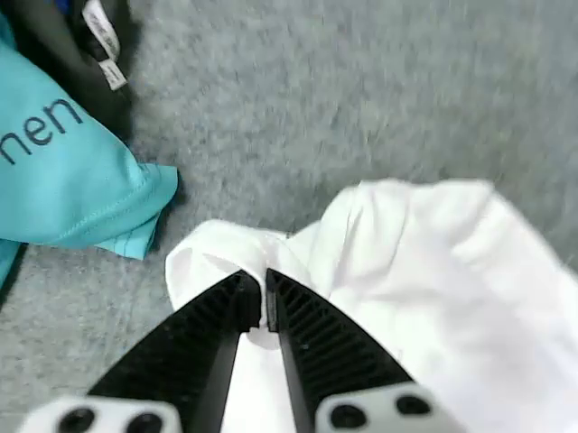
Estimate how far from the lens the teal shirt seen at (x=63, y=180) is. [millimetres]
About 196 mm.
Compare the depth of the spot at pixel (x=158, y=409) and the spot at pixel (x=64, y=391); which is closer to the camera?
The spot at pixel (x=158, y=409).
How much distance lies between the black garment seen at (x=54, y=37) and the teal shirt seen at (x=63, y=180), point to point? [millimetres]
About 76 mm.
How much depth separates the black garment seen at (x=54, y=37) from the spot at pixel (x=556, y=64)? [millimetres]
About 33 mm.
Estimate the distance that separates the spot at pixel (x=556, y=64) and the spot at pixel (x=149, y=317). [millimetres]
About 280 mm.
How much distance separates the camera from the spot at pixel (x=149, y=317)? [millimetres]
About 234 mm.
Going by depth from the camera, is the spot at pixel (x=110, y=414) the nearer one relative to the spot at pixel (x=445, y=158)? Reply YES or NO.
YES.
